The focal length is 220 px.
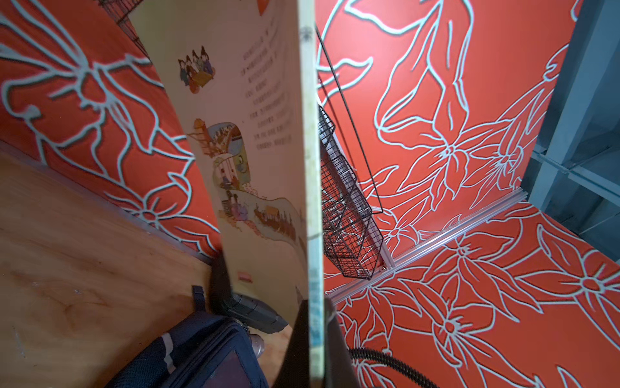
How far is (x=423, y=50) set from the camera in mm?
397

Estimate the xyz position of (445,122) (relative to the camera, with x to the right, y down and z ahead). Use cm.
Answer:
(30.8, -14.2, 51.1)

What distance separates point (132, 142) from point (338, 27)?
14.72 inches

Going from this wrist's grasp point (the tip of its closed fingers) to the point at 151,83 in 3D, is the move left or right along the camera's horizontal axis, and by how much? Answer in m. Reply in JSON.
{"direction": "left", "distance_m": 0.239}

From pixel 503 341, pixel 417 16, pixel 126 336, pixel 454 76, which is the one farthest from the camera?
pixel 503 341

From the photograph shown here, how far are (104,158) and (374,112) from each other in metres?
0.486

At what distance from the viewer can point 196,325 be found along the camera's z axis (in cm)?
36.3

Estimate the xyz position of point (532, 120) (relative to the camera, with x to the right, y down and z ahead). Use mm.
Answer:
(595, -170, 593)

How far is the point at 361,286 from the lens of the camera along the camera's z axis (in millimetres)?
868

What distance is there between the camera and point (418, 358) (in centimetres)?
67.8

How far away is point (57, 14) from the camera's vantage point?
0.839 ft

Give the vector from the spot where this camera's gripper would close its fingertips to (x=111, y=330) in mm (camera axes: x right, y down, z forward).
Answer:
(-276, 132, 202)

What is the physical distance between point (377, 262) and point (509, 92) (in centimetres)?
61.6

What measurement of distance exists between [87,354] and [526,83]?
0.912m

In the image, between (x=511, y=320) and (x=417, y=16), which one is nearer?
(x=417, y=16)

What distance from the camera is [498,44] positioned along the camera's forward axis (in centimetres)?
43.1

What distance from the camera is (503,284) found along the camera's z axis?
68.9 centimetres

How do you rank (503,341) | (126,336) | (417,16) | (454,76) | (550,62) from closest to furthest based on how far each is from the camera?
(126,336) → (417,16) → (454,76) → (550,62) → (503,341)

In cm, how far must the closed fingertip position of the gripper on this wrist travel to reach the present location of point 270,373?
58.2

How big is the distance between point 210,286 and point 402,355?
0.631 meters

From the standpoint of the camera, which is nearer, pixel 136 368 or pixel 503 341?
pixel 136 368

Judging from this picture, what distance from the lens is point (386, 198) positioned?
617 mm

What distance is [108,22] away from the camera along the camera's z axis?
0.889 feet

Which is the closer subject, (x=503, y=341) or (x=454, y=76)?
(x=454, y=76)

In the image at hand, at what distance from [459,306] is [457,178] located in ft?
1.291

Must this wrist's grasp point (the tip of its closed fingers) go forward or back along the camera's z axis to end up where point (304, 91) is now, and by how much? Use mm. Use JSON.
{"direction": "back", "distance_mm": 41}

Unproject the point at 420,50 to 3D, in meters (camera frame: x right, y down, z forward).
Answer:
(0.192, -0.231, 0.395)
